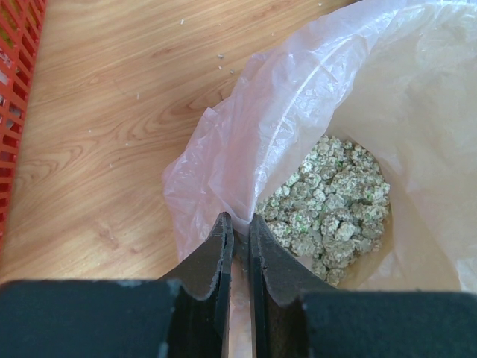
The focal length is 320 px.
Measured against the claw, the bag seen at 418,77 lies right.
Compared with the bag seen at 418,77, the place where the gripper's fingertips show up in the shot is lower.
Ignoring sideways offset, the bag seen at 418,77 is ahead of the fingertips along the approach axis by 12.0 centimetres.
